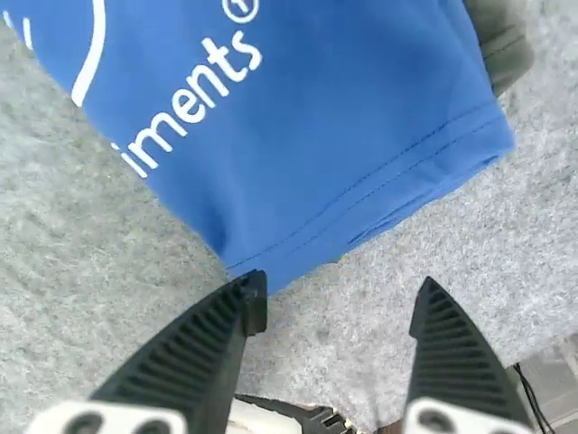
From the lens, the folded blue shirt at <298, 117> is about 6.2 inches away.
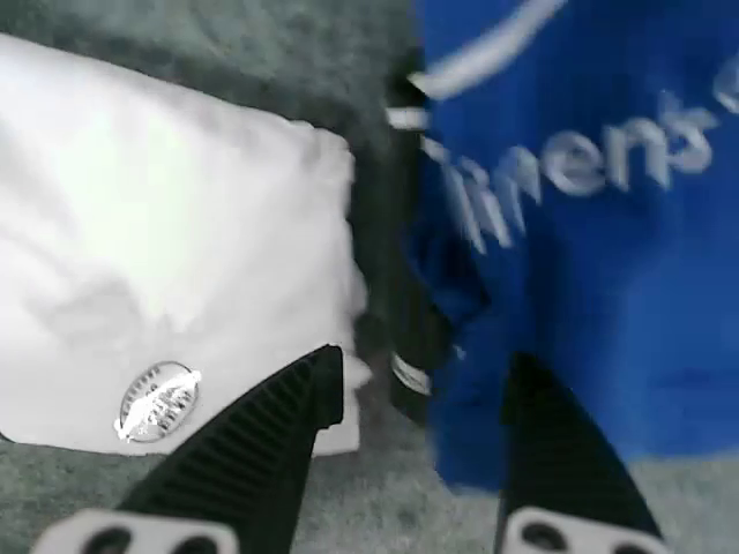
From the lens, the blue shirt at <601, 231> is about 4.7 inches away.
